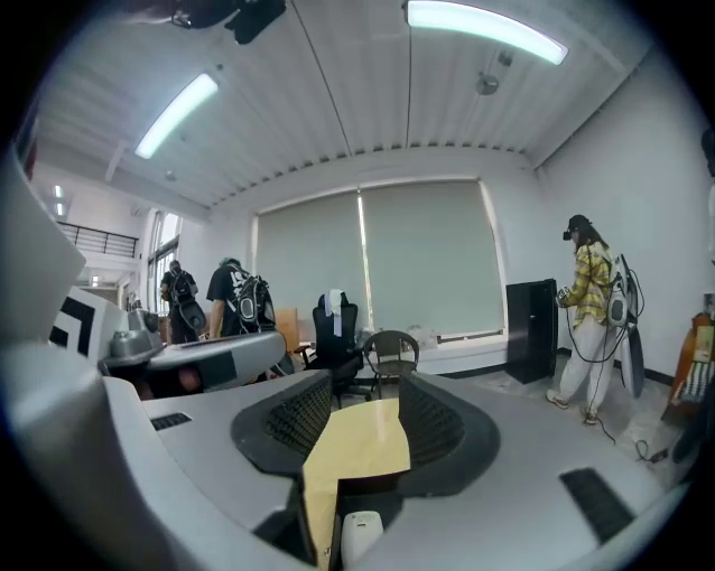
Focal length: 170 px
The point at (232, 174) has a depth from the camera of 209 centimeters.
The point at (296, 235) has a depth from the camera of 267 centimeters.
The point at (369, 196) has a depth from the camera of 246 centimeters.
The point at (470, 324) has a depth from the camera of 212 centimeters.
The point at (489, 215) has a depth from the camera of 209 centimeters.
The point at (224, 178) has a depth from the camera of 212 centimeters.
